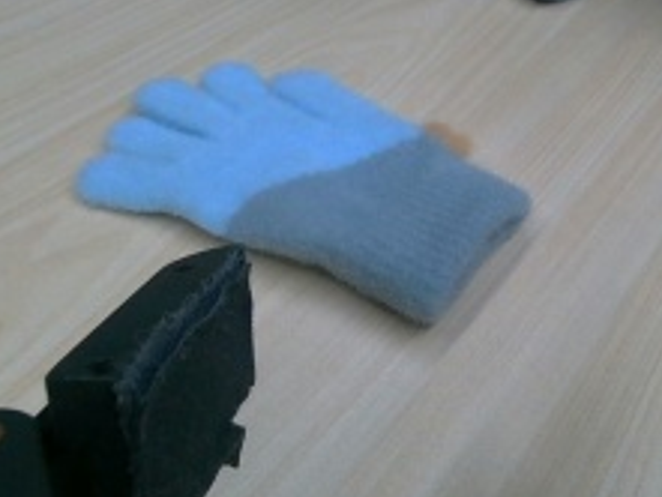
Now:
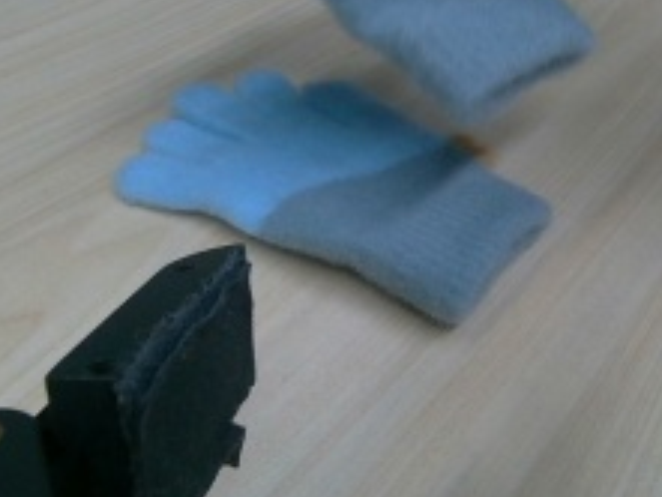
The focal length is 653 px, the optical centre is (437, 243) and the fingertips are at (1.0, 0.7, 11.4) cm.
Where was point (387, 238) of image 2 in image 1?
[359, 234]
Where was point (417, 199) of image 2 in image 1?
[389, 193]
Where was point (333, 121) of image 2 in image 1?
[304, 113]
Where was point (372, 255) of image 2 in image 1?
[343, 253]
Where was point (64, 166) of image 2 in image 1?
[22, 169]
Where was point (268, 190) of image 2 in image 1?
[234, 188]
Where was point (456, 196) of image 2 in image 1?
[431, 188]
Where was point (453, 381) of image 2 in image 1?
[431, 382]
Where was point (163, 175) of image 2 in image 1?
[126, 175]
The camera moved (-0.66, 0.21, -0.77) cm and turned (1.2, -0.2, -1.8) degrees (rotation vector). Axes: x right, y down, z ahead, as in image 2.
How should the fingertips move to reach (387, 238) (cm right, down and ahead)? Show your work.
Match in image 1: (359, 234)
Lens distortion: small
Corrected for the turn = (359, 234) rotated by (-1.2, 0.2, 1.8) degrees = (361, 245)
Parallax in x = 361 − 387 = -26 px
Pixels from centre = 361 − 437 = -76 px
Depth = (focal length × move right − pixels from centre × move ahead) / parallax = (653 × (-0.66) − (-76) × (-0.77)) / (-26) = (-430.98 − 58.52) / (-26) = -489.5 / (-26) = 18.8 cm
Right of the camera = (x − centre x) × depth / focal length = (387 − 437) × 18.8 / 653 = -1.4 cm
Down from the camera = (y − centre y) × depth / focal length = (238 − 243) × 18.8 / 653 = -0.1 cm
From the fingertips = (right, down, depth) − fingertips = (-1.4, -0.1, 18.8) − (1.0, 0.7, 11.4) = (-2.4, -0.8, 7.4) cm
Is that point where the fingertips would close? no
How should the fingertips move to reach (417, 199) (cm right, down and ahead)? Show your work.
Match in image 1: (389, 193)
Lens distortion: small
Corrected for the turn = (389, 193) rotated by (-1.2, 0.2, 1.8) degrees = (393, 205)
Parallax in x = 393 − 417 = -24 px
Pixels from centre = 393 − 437 = -44 px
Depth = (focal length × move right − pixels from centre × move ahead) / parallax = (653 × (-0.66) − (-44) × (-0.77)) / (-24) = (-430.98 − 33.88) / (-24) = -464.86 / (-24) = 19.4 cm
Right of the camera = (x − centre x) × depth / focal length = (417 − 437) × 19.4 / 653 = -0.6 cm
Down from the camera = (y − centre y) × depth / focal length = (199 − 243) × 19.4 / 653 = -1.3 cm
From the fingertips = (right, down, depth) − fingertips = (-0.6, -1.3, 19.4) − (1.0, 0.7, 11.4) = (-1.6, -2.0, 8.0) cm
Is that point where the fingertips would close? no
